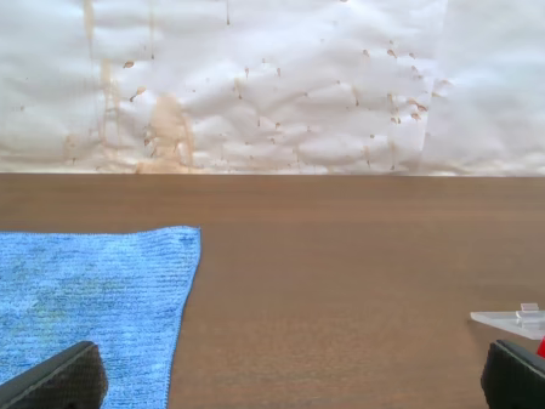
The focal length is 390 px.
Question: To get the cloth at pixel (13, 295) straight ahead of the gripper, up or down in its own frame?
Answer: Down

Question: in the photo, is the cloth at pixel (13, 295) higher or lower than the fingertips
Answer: Higher

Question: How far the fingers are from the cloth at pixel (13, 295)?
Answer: Around 357mm

